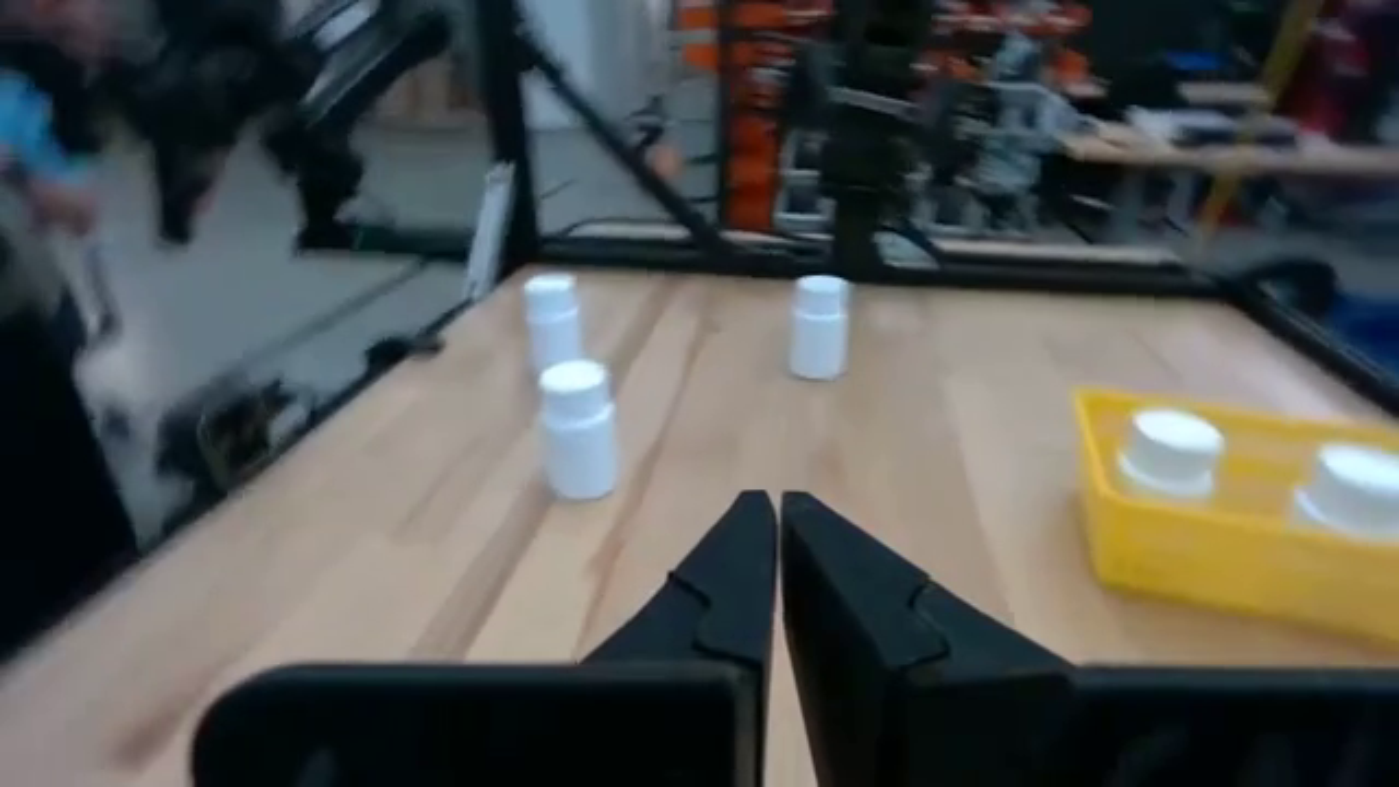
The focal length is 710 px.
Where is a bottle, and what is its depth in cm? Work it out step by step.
Position in the image: (823, 291)
Opposite edges: (817, 379), (821, 276)
Span in pixels = sqrt((821 - 817)^2 + (379 - 276)^2) = 103 px
Physical span: about 7.7 cm
Distance = focal length * physical span / span in pixels = 710 * 7.7 / 103 = 53.1 cm
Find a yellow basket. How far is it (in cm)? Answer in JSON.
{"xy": [1216, 554], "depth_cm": 31.2}
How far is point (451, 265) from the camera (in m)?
0.79
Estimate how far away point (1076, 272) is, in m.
0.72
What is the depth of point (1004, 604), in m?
0.33
